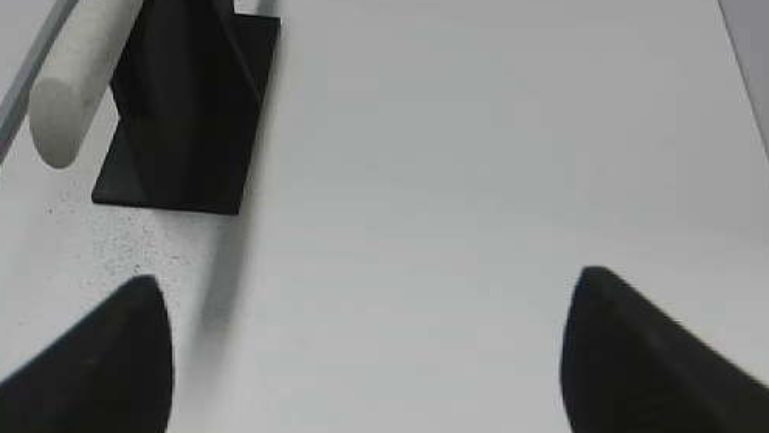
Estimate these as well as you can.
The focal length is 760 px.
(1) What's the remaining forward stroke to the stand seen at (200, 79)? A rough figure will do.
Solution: 30 centimetres.
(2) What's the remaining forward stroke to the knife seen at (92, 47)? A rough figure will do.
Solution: 17 centimetres.
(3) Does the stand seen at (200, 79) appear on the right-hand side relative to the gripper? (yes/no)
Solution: No.
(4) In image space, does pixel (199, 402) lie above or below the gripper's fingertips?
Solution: Below.
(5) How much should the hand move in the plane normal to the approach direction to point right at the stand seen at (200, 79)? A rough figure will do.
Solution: Left by 9 centimetres and down by 5 centimetres.
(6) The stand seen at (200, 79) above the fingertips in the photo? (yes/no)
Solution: Yes.
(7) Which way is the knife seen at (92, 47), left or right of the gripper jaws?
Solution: Left.
